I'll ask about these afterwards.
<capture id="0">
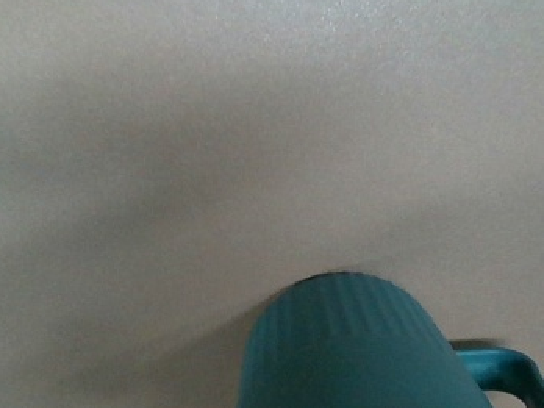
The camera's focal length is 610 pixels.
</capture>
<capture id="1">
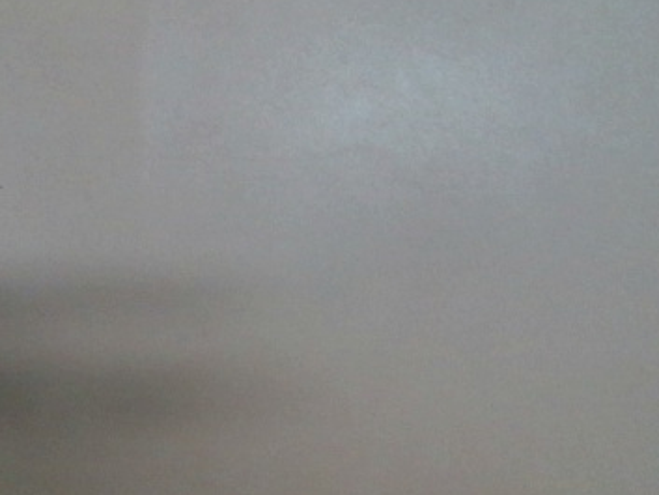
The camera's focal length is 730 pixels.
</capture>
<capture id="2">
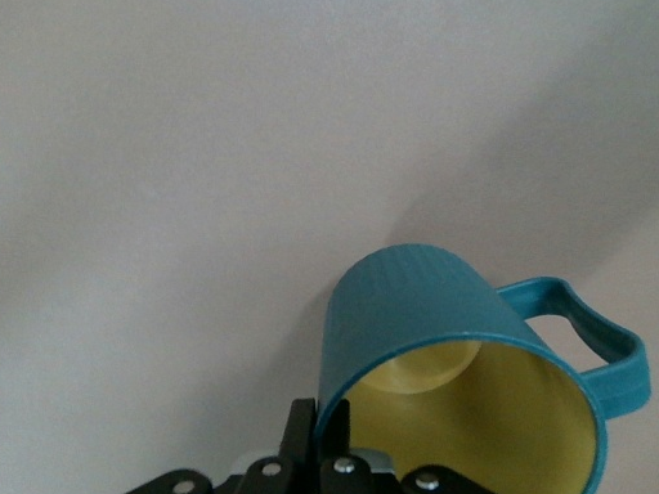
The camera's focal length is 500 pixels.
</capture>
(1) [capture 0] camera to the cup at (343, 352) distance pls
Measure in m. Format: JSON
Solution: {"answer_m": 0.162}
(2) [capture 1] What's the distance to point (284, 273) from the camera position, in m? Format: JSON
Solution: {"answer_m": 0.567}
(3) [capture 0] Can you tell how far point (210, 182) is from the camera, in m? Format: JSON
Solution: {"answer_m": 0.204}
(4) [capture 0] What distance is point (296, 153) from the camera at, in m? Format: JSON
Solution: {"answer_m": 0.202}
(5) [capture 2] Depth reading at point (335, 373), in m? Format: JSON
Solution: {"answer_m": 0.142}
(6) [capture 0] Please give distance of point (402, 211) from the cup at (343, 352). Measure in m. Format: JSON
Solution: {"answer_m": 0.065}
